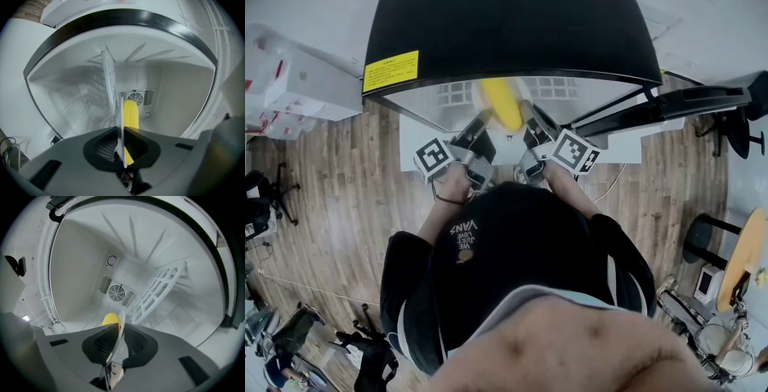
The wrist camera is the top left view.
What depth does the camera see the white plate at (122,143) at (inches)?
around 3.8 inches
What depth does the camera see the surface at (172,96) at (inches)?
around 7.9 inches
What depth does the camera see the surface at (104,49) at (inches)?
around 2.4 inches
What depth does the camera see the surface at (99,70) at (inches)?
around 9.0 inches
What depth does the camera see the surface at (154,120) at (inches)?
around 13.4 inches
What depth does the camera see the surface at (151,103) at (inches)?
around 12.4 inches
